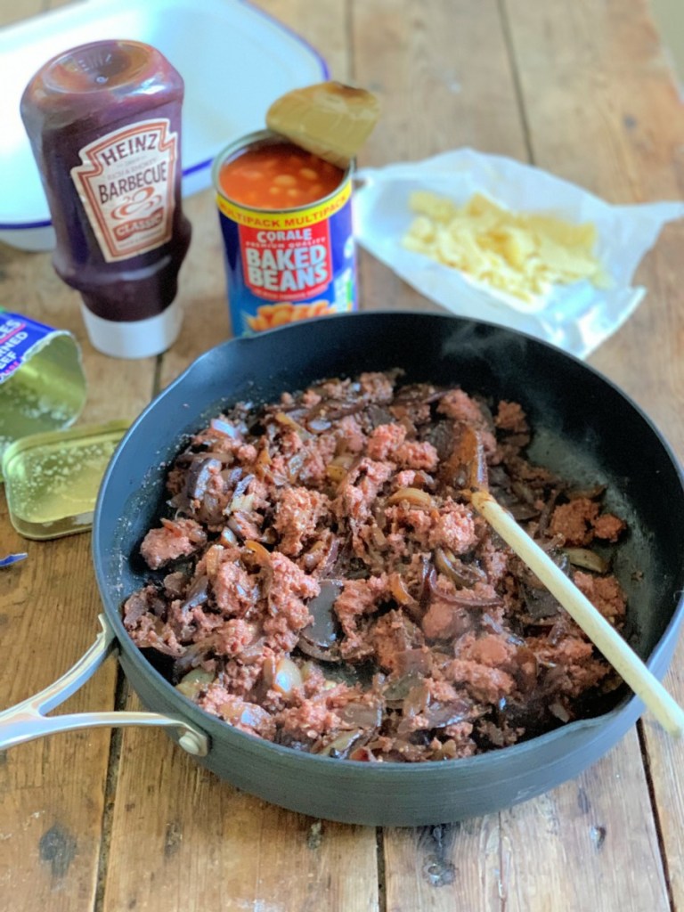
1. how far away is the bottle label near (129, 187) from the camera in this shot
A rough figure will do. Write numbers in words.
seven hundred twenty-six millimetres
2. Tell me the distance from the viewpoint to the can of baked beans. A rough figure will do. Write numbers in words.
seven hundred thirty-seven millimetres
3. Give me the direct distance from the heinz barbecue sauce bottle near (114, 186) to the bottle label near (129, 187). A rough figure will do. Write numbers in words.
nine millimetres
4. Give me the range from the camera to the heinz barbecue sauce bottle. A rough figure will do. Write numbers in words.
seven hundred twenty-one millimetres
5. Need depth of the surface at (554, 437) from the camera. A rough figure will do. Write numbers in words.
seven hundred thirty-seven millimetres
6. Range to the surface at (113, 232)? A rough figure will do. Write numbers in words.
seven hundred forty-one millimetres
